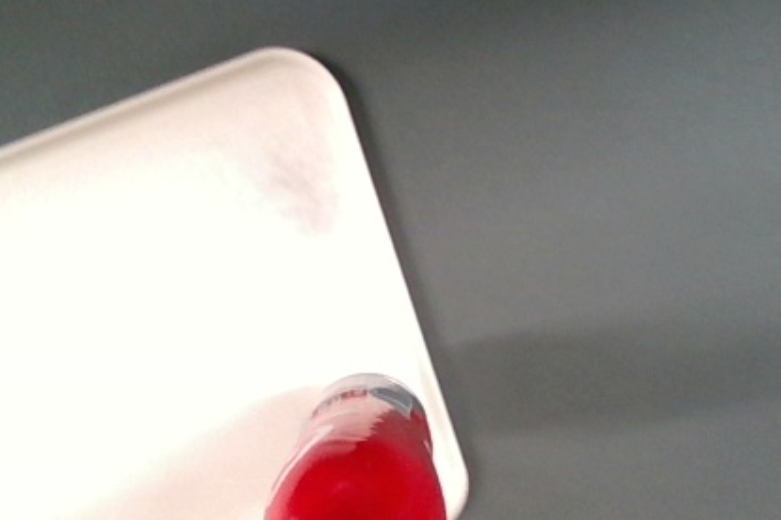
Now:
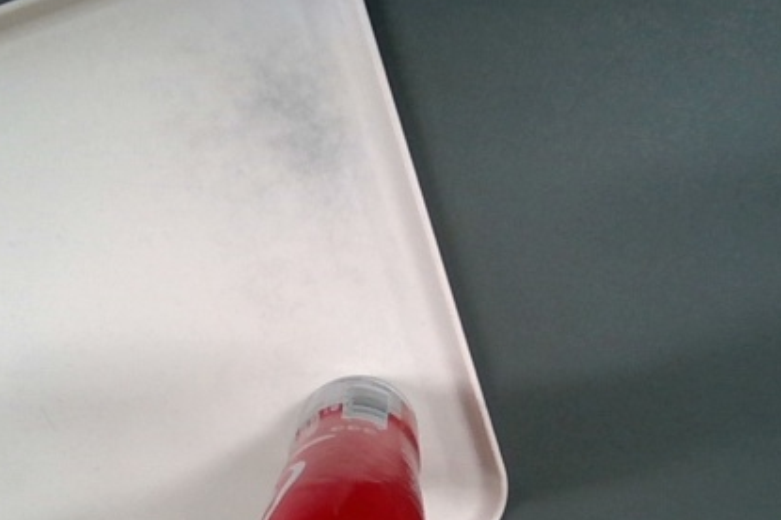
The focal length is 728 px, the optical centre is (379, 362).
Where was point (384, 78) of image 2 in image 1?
[366, 162]
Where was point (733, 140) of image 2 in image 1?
[640, 205]
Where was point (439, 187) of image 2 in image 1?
[410, 243]
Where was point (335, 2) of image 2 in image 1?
[329, 107]
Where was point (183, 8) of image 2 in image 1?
[216, 114]
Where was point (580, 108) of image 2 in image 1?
[518, 182]
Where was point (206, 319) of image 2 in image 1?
[234, 344]
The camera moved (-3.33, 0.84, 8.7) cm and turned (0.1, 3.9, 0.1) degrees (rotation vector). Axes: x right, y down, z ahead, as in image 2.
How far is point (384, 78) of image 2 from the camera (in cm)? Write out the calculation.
In image 1: (366, 162)
Lens distortion: small
Corrected for the turn = (366, 162) rotated by (-0.1, -3.9, -0.1) degrees = (316, 163)
Shift in y = 163 - 78 = 85 px
Pixels from centre = 163 - 362 = -199 px
Depth = (focal length * move down - pixels from centre * move ahead) / shift = (728 * 0.84 - (-199) * 8.7) / 85 = (611.52 - (-1731.3)) / 85 = 2342.82 / 85 = 27.6 cm
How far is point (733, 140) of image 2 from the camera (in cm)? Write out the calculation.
In image 1: (640, 205)
Lens distortion: small
Corrected for the turn = (640, 205) rotated by (-0.1, -3.9, -0.1) degrees = (585, 209)
Shift in x = 585 - 733 = -148 px
Pixels from centre = 585 - 379 = 206 px
Depth = (focal length * move right - pixels from centre * move ahead) / shift = (728 * (-3.33) - 206 * 8.7) / (-148) = (-2424.24 - 1792.2) / (-148) = -4216.44 / (-148) = 28.5 cm
